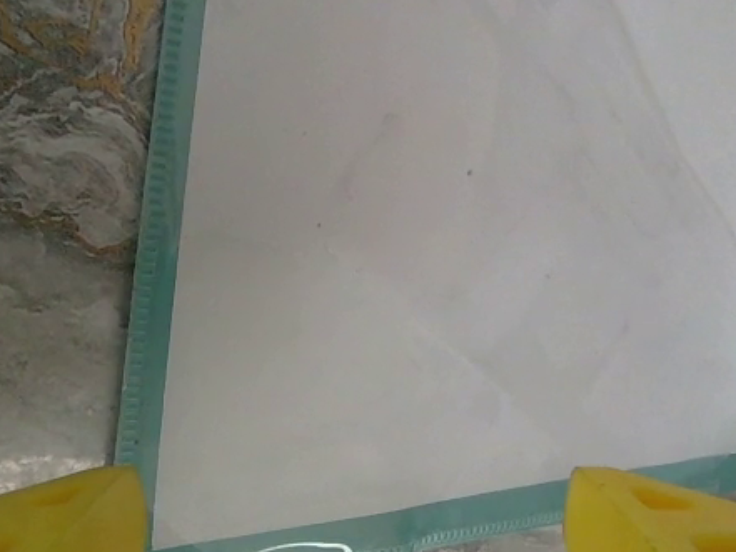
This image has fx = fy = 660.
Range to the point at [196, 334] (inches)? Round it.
~5 in.
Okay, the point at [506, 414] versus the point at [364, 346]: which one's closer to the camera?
The point at [364, 346].
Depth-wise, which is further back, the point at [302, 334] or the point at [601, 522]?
The point at [302, 334].
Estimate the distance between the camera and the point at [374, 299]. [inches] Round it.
~5 in.
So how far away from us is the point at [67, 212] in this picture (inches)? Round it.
~4 in.
